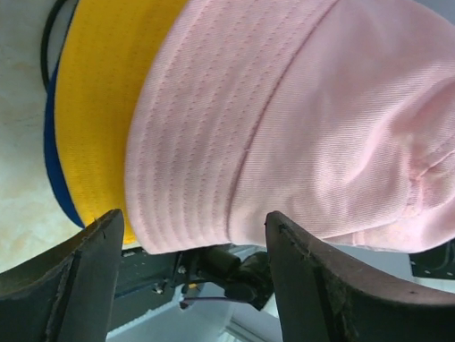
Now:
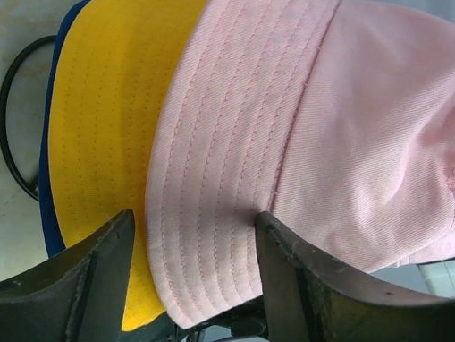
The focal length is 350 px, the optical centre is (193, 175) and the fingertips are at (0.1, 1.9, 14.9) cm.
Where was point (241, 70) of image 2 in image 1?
[238, 30]
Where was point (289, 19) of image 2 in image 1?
out of view
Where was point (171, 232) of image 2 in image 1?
[148, 166]
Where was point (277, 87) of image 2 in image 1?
[268, 52]
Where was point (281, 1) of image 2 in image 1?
out of view
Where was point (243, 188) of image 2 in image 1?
[219, 139]
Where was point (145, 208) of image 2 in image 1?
[128, 136]
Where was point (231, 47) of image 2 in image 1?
[233, 7]
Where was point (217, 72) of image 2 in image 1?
[215, 27]
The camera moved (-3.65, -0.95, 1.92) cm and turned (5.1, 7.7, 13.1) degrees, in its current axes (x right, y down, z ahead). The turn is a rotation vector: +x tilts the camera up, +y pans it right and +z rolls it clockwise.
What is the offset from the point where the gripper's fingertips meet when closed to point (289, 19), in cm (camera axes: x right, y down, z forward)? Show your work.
Same point in image 1: out of view, so can't triangulate
Estimated depth ~ 14.7 cm
Right of the camera = (x - centre x) * depth / focal length = (289 - 193) * 14.7 / 350 = 4.0 cm
Down from the camera = (y - centre y) * depth / focal length = (19 - 175) * 14.7 / 350 = -6.6 cm
Offset = (right, down, depth) - fingertips = (4.0, -6.6, 14.7) - (0.1, 1.9, 14.9) = (3.9, -8.5, -0.2) cm
Is that point where the fingertips would close? no
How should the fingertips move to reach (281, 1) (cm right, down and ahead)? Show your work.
Same point in image 1: out of view, so can't triangulate
Estimated depth ~ 14.8 cm
Right of the camera = (x - centre x) * depth / focal length = (281 - 193) * 14.8 / 350 = 3.7 cm
Down from the camera = (y - centre y) * depth / focal length = (1 - 175) * 14.8 / 350 = -7.4 cm
Offset = (right, down, depth) - fingertips = (3.7, -7.4, 14.8) - (0.1, 1.9, 14.9) = (3.6, -9.3, -0.1) cm
Is that point where the fingertips would close? no
